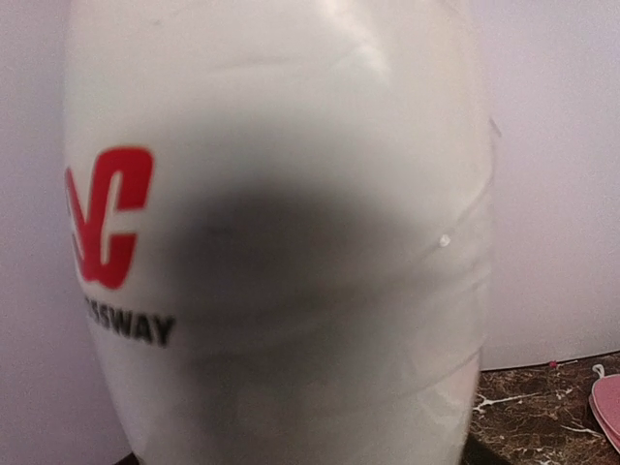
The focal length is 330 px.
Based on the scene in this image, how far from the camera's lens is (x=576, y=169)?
0.452 m

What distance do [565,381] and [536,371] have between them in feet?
0.208

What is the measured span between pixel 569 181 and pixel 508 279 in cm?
21.5

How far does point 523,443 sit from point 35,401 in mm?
692

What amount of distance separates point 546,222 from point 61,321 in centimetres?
77.9

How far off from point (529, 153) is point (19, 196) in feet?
2.517

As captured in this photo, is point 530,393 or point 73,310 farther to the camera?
point 530,393

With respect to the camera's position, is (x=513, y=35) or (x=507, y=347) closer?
(x=513, y=35)

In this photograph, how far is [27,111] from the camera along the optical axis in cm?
30.4

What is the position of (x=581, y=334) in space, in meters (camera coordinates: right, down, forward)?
(0.575, 0.207, 0.491)

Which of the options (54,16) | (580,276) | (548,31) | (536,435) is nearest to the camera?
(54,16)

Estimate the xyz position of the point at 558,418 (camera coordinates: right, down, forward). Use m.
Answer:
(0.393, 0.282, 0.347)

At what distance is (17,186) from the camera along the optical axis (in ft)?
1.014

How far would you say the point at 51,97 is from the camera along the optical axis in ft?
1.033

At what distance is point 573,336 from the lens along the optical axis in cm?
49.6

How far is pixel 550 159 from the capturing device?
46.1cm

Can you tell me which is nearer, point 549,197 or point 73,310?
point 73,310

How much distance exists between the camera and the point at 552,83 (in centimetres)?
43.4

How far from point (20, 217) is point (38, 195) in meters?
0.037

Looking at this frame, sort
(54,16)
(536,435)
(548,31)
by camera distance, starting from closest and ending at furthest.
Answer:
(54,16) < (536,435) < (548,31)

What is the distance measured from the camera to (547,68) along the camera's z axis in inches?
16.93

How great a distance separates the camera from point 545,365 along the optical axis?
488 millimetres

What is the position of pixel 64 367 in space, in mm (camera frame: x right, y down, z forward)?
(-331, 187, 356)
